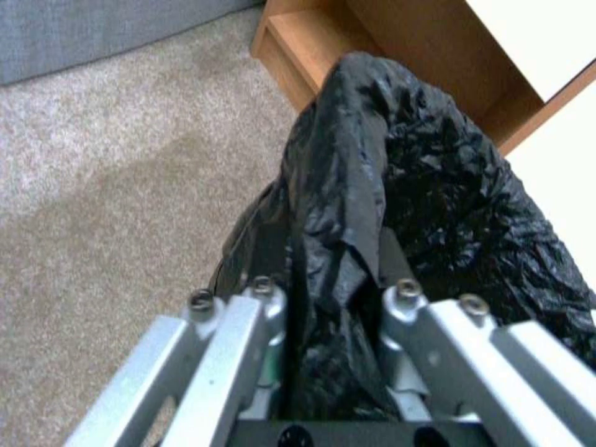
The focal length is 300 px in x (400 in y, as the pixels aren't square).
> Out of the spot at (417, 67) and the spot at (291, 60), which one is the farther away?
The spot at (417, 67).
> What's the depth of the spot at (176, 141) in this frame, in centimetres? Roughly is fine.
About 42 cm.
> How far from the camera would you say the spot at (117, 357) is, in centimetres? Roughly is fine.
About 29 cm.
> How far is the spot at (37, 388) to the spot at (417, 67), in centimetres? Roughly is fine.
About 78 cm.
